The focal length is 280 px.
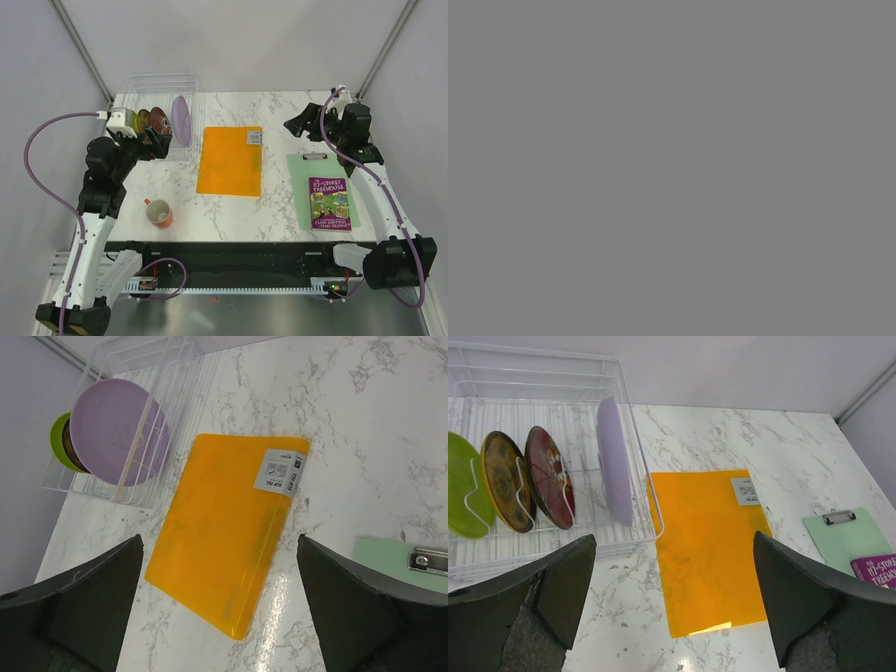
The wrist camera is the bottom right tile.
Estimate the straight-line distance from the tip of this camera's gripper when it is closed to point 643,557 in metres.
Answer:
0.341

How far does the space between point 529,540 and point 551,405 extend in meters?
0.316

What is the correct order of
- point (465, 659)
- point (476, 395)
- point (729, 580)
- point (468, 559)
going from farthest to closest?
point (476, 395), point (729, 580), point (468, 559), point (465, 659)

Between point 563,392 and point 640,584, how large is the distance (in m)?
0.440

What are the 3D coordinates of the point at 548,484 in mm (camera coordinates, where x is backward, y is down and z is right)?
(-391, -30, -183)

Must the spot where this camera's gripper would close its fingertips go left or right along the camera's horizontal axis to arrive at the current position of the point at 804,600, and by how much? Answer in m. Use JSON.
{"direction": "right", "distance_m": 0.043}

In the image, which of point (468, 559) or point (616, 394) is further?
point (616, 394)

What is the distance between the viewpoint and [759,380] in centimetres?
69.8

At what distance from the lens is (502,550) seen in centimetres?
42.2

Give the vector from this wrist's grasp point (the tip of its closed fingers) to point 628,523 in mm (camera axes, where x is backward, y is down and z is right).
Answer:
(-243, 9, -67)

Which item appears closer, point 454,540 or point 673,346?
point 454,540

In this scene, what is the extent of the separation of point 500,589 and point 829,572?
0.328ft

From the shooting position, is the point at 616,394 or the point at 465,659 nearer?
the point at 465,659

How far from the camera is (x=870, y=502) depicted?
722mm

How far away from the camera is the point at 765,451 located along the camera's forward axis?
0.710 m

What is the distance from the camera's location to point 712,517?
55.1 cm

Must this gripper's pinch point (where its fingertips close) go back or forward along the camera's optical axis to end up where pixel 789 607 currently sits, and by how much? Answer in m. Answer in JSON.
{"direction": "back", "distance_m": 0.049}

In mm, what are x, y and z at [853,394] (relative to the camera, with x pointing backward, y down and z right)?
(-842, -343, 549)

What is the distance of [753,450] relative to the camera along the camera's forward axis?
0.698 m

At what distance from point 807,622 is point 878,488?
86.1cm

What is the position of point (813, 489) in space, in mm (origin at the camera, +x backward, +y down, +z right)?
(-685, -38, 346)

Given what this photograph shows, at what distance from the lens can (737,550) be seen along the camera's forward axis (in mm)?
530

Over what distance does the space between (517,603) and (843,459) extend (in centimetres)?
89.8

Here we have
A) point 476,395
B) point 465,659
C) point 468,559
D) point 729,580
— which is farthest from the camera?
point 476,395

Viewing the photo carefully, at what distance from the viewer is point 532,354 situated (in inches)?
19.75

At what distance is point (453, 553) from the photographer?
402mm

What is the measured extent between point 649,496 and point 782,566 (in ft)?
1.477
